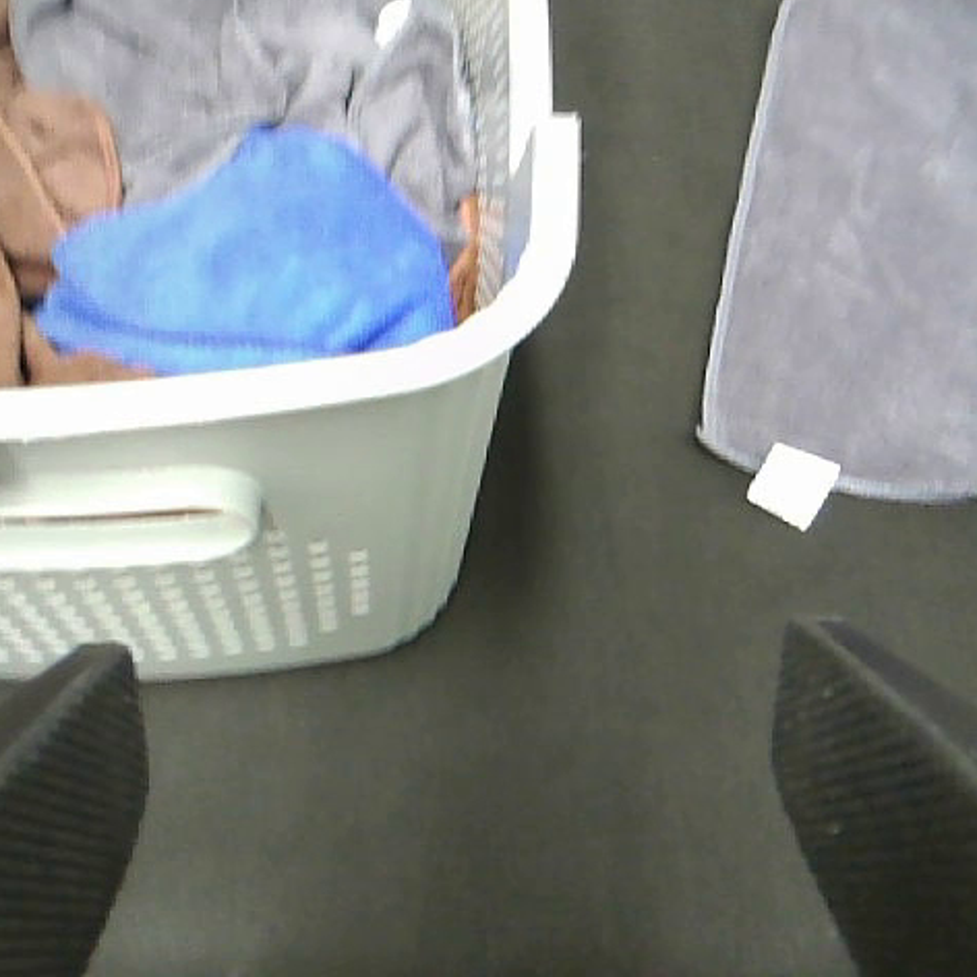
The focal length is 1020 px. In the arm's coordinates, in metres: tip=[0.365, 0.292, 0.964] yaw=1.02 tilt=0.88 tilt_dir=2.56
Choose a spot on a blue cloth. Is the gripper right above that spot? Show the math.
Blue cloth: at (290, 257)
Going straight down, the gripper lands at: (401, 903)
Error right in the picture: about -0.048 m
Error up in the picture: about 0.208 m
Picture right, in the arm's axes = (cos(yaw), sin(yaw)) = (cos(1.02), sin(1.02)) = (0.523, 0.852)
Picture up, in the arm's axes = (-sin(yaw), cos(yaw)) = (-0.852, 0.523)
Move = error right * picture right + error up * picture up = -0.048 * (0.523, 0.852) + 0.208 * (-0.852, 0.523) = (-0.202, 0.068) m
Goal = tip + move = (0.365, 0.292) + (-0.202, 0.068) = (0.163, 0.360) m
Distance to move = sqrt((-0.202)^2 + 0.068^2) = 0.213 m
Lined up (within 0.02 m)? 0.213 >= 0.02, so no
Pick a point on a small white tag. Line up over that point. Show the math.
Small white tag: at (791, 485)
Going straight down, the gripper lands at: (401, 903)
Error right in the picture: about 0.151 m
Error up in the picture: about 0.154 m
Picture right, in the arm's axes = (cos(yaw), sin(yaw)) = (cos(1.02), sin(1.02)) = (0.523, 0.852)
Picture up, in the arm's axes = (-sin(yaw), cos(yaw)) = (-0.852, 0.523)
Move = error right * picture right + error up * picture up = 0.151 * (0.523, 0.852) + 0.154 * (-0.852, 0.523) = (-0.052, 0.209) m
Goal = tip + move = (0.365, 0.292) + (-0.052, 0.209) = (0.313, 0.501) m
Distance to move = sqrt((-0.052)^2 + 0.209^2) = 0.215 m
Lined up before moving (within 0.02 m)? 0.215 >= 0.02, so no
